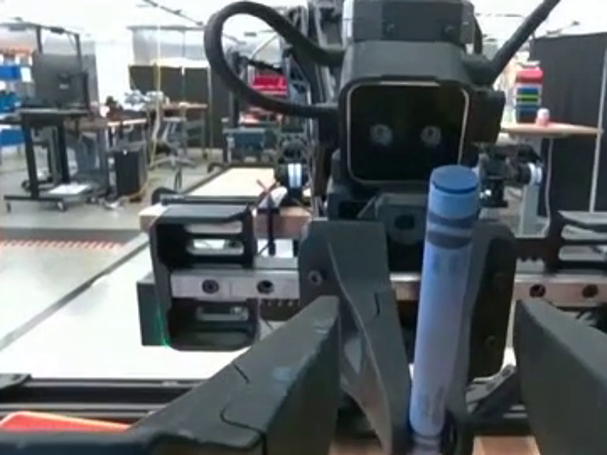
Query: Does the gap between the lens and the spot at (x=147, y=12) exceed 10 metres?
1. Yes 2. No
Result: 2. No
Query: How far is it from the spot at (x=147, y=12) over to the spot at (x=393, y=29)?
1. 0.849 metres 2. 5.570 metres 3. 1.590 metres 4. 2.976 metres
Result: 2. 5.570 metres
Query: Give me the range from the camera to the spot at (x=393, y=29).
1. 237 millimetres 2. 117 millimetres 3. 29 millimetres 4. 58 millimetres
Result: 1. 237 millimetres
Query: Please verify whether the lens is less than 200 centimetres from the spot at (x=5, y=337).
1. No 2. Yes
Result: 1. No
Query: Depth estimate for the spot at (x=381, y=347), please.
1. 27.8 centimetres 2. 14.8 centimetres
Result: 2. 14.8 centimetres
